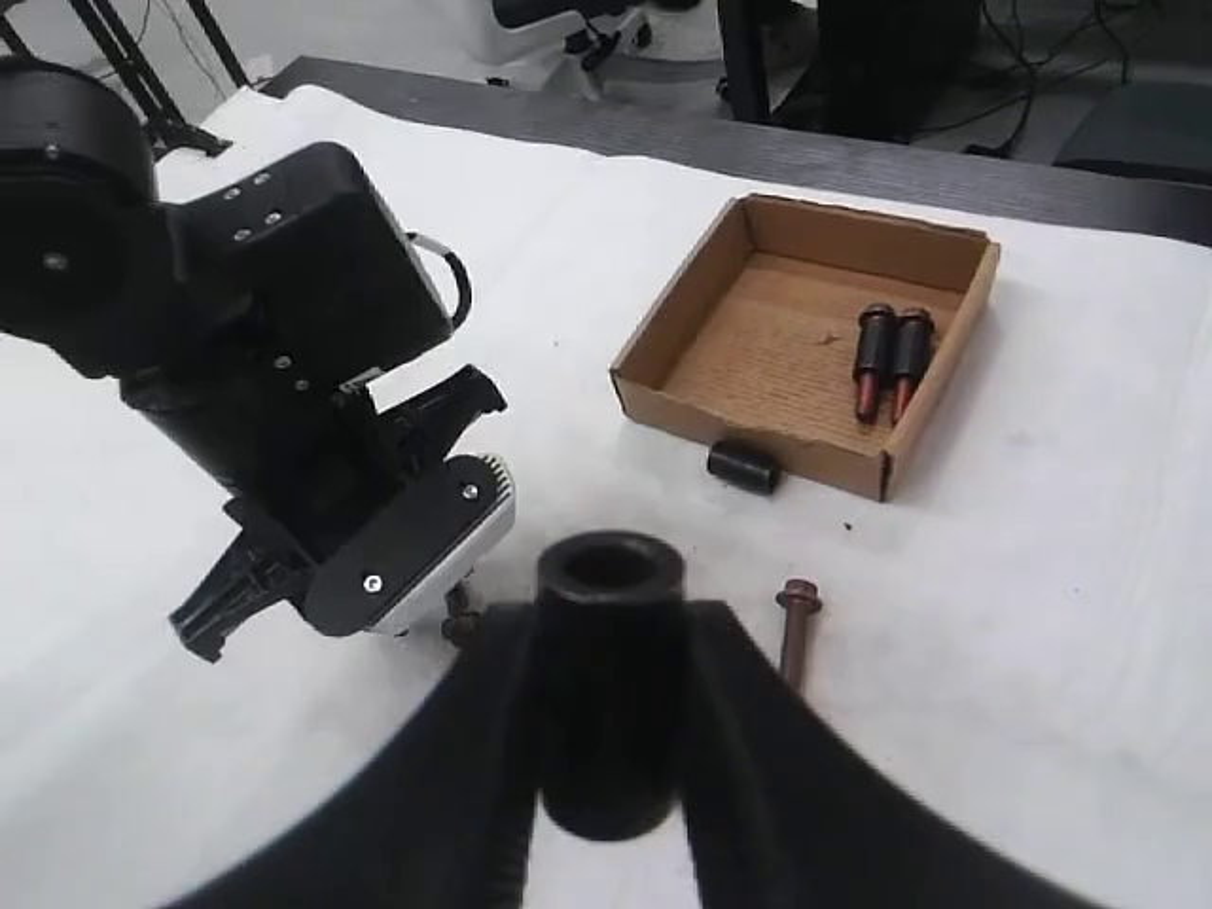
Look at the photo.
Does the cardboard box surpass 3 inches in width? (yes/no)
yes
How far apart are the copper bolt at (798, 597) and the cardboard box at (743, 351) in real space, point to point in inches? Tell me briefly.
Straight line: 6.5 inches.
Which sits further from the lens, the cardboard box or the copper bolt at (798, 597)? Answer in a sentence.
The cardboard box, it's more distant.
